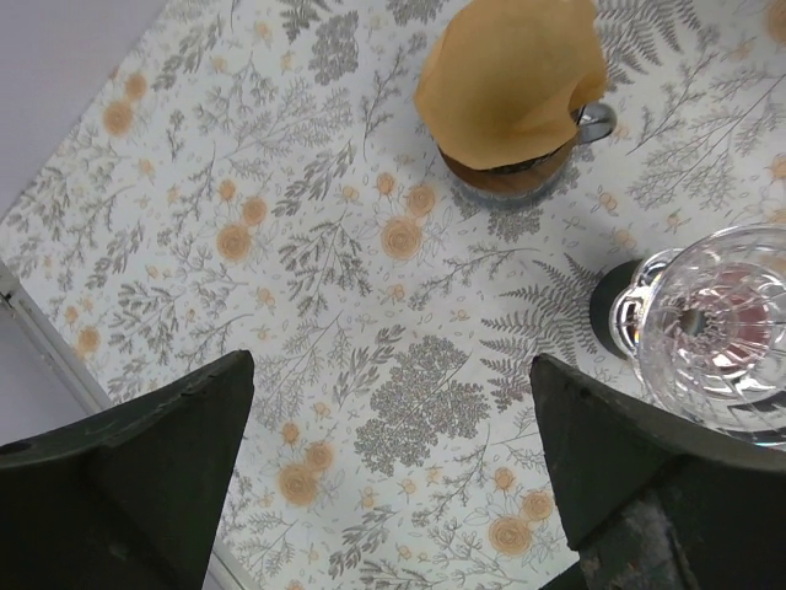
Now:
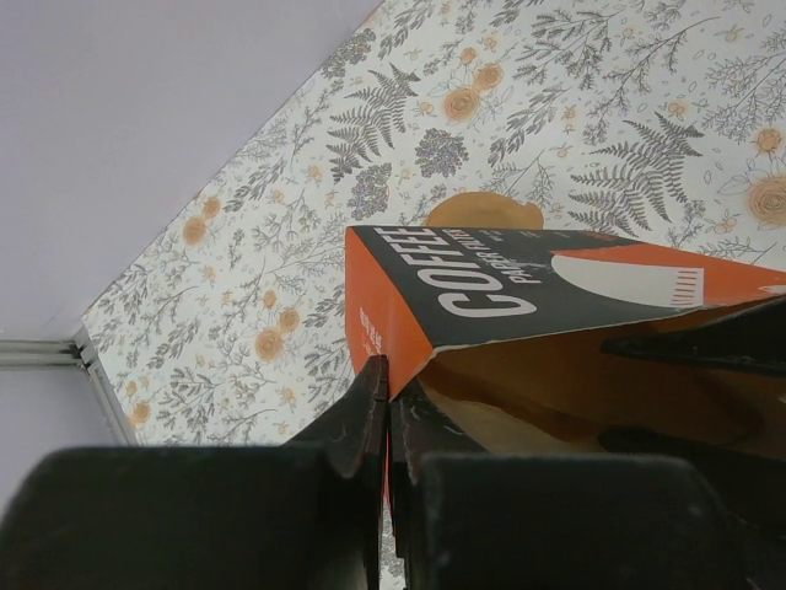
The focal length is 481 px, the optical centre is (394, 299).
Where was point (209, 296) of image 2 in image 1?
[151, 196]
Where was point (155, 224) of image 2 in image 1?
[65, 112]
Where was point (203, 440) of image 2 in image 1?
[170, 360]
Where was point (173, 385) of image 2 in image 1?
[123, 303]
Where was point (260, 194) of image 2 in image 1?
[198, 64]
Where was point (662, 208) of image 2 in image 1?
[673, 38]
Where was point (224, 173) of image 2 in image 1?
[145, 42]
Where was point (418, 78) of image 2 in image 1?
out of view
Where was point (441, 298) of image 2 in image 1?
out of view
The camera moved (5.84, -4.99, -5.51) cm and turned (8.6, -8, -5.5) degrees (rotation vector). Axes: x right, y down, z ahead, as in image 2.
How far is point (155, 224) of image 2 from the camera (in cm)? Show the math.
Match in image 1: (65, 112)
Lens distortion: small
Corrected for the turn = (65, 112) rotated by (-8.6, 8, 5.5) degrees = (181, 178)
Shift in y = 178 - 224 = -46 px
Pixels from centre = 178 - 299 = -121 px
Depth = (focal length * move down - pixels from centre * move ahead) / shift = (481 * (-4.99) - (-121) * (-5.51)) / (-46) = (-2400.19 - 666.71) / (-46) = -3066.9 / (-46) = 66.7 cm
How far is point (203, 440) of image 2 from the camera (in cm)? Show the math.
Match in image 1: (170, 360)
Lens distortion: small
Corrected for the turn = (170, 360) rotated by (-8.6, 8, 5.5) degrees = (235, 412)
Shift in x = 235 - 203 = 32 px
Pixels from centre = 235 - 394 = -159 px
Depth = (focal length * move right - pixels from centre * move ahead) / shift = (481 * 5.84 - (-159) * (-5.51)) / 32 = (2809.04 - 876.09) / 32 = 1932.95 / 32 = 60.4 cm
